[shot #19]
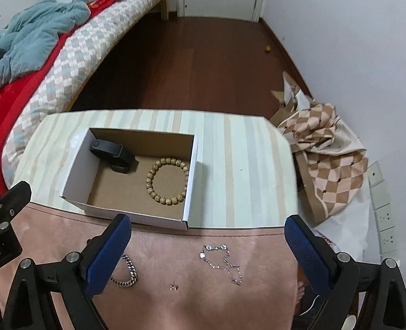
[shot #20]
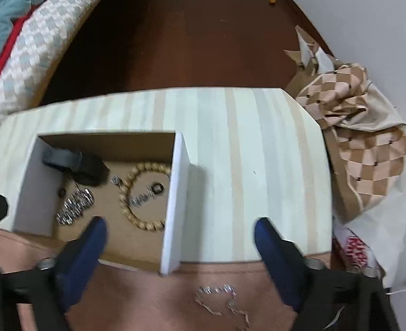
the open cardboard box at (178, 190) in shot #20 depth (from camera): 17.2 centimeters
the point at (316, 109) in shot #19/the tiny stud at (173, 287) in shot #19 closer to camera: The tiny stud at (173, 287) in shot #19
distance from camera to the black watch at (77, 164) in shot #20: 20.4 centimeters
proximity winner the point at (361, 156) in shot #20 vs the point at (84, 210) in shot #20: The point at (84, 210) in shot #20
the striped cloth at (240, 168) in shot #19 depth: 31.7 centimeters
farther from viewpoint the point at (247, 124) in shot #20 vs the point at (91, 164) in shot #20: The point at (247, 124) in shot #20
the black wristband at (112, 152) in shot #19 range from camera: 26.9 centimeters
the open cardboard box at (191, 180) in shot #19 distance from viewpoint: 22.7 centimeters
